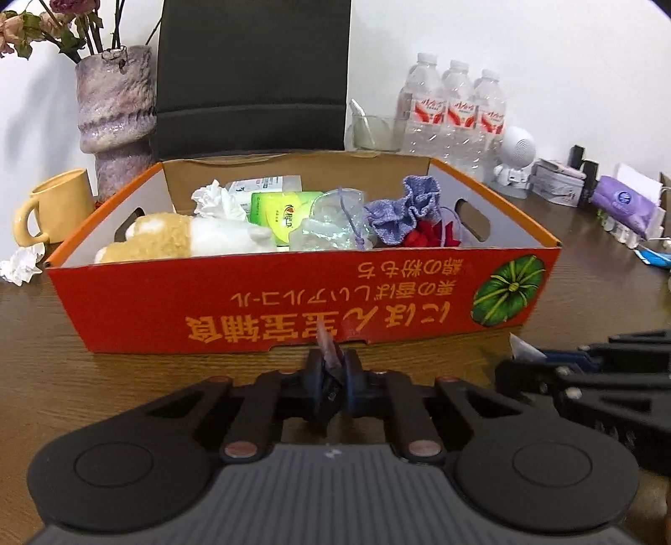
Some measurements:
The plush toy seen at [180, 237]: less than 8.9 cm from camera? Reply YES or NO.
NO.
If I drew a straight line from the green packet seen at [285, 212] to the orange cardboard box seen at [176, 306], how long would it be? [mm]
Roughly 144 mm.
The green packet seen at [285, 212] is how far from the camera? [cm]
Roughly 26.5 cm.
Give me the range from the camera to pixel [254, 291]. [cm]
Roughly 15.0 cm.
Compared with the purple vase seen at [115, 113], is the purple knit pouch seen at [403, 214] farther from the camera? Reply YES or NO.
NO.
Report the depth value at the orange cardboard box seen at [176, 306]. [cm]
Roughly 14.8 cm.
